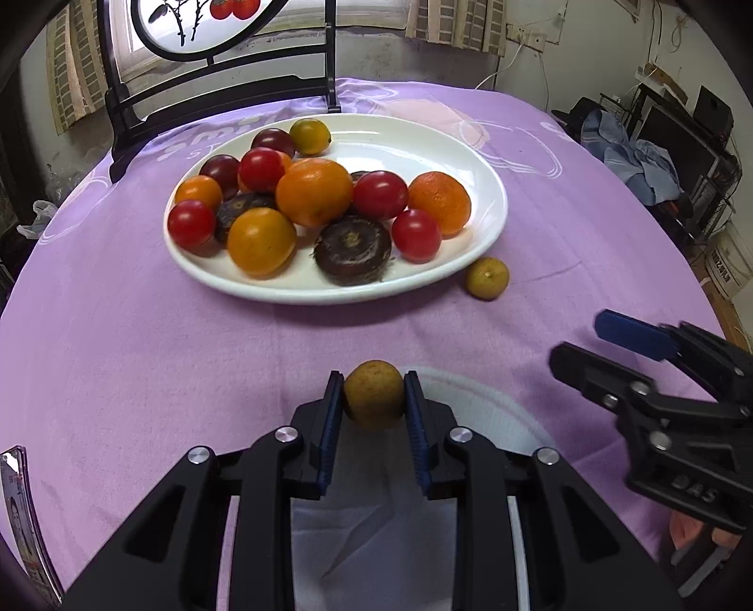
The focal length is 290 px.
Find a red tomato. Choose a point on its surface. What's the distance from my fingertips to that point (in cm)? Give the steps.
Where the fingertips would meet: at (371, 384), depth ~ 13.1 cm
Red tomato: at (417, 236), depth ~ 15.2 cm
Ahead = object depth - fingertip depth = 15.2 - 13.1 = 2.1 cm
Right of the fingertips ~ 2.5 cm
Down from the fingertips ~ -7.4 cm
Distance = sqrt(ahead**2 + right**2 + down**2) = sqrt(2.1**2 + 2.5**2 + (-7.4)**2) = 8.1 cm
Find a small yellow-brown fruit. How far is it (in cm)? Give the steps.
Location: (375, 391)
Edges: (345, 396), (403, 393)
Apparent span = sqrt((403 - 345)**2 + (396 - 393)**2) = 58 px
Real span ~ 2.2 cm
Distance = focal length * real span / apparent span = 290 * 2.2 / 58 = 11.0 cm
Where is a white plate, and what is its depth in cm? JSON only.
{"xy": [370, 143], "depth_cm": 25.7}
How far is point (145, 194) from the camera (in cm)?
22.1
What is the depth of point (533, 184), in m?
0.248
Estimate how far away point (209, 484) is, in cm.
5.7
